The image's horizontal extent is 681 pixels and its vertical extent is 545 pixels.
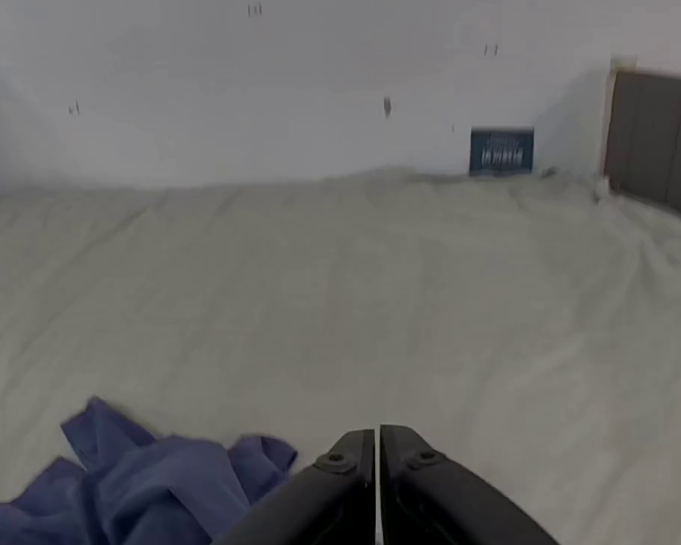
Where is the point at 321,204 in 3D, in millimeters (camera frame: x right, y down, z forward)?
(-39, -139, 864)

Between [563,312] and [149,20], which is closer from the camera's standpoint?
[563,312]

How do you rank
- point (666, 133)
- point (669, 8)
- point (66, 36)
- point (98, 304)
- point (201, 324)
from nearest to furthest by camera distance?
point (201, 324), point (98, 304), point (666, 133), point (669, 8), point (66, 36)

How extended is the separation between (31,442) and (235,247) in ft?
1.481

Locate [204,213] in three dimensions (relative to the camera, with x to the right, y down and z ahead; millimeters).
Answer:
(-293, -123, 879)

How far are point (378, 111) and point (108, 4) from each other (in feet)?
2.856

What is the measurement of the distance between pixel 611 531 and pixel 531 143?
1.019 metres

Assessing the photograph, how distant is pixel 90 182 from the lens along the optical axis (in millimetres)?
1238

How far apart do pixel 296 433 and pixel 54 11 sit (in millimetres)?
1425

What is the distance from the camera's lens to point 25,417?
0.377 metres

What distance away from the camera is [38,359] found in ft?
1.510

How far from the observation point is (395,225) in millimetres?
743

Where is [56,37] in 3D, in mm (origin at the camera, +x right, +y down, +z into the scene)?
(-920, -714, 1017)

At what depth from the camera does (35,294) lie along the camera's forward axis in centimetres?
60.1

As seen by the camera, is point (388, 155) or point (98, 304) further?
point (388, 155)

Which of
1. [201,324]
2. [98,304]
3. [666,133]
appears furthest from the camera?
[666,133]

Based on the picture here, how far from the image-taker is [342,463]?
88 mm

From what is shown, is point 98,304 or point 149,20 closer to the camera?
point 98,304

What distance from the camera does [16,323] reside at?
0.528 m

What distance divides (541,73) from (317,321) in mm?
907

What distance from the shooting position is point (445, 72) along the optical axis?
0.981m

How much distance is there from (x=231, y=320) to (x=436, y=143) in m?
0.783

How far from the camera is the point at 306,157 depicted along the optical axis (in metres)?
1.127
